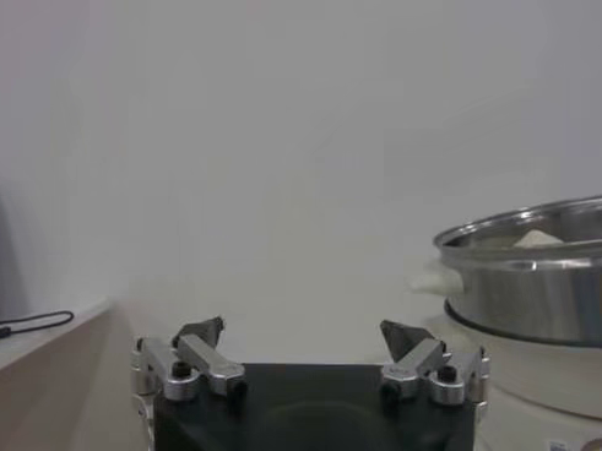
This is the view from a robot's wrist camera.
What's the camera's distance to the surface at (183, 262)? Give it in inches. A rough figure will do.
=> The surface at (183, 262) sits about 27 in away.
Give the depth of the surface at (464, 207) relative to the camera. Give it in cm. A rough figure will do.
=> Roughly 67 cm.
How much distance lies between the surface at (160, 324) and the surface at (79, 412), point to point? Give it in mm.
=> Approximately 213 mm.
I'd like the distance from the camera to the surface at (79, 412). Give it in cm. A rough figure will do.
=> Approximately 68 cm.
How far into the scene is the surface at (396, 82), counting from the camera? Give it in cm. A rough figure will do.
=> About 67 cm from the camera.
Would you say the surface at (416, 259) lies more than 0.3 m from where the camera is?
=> Yes.
